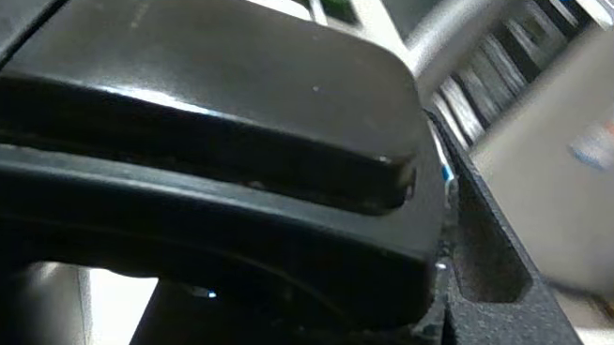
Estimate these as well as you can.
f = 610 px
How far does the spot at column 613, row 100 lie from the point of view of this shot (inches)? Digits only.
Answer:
19.2
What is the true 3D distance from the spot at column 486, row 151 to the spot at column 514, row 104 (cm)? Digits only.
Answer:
4.5
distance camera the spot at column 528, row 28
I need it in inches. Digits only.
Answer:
19.3
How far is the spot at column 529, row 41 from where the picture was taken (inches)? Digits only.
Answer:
19.2
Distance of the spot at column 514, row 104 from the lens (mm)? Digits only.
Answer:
489
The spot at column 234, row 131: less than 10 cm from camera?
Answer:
Yes
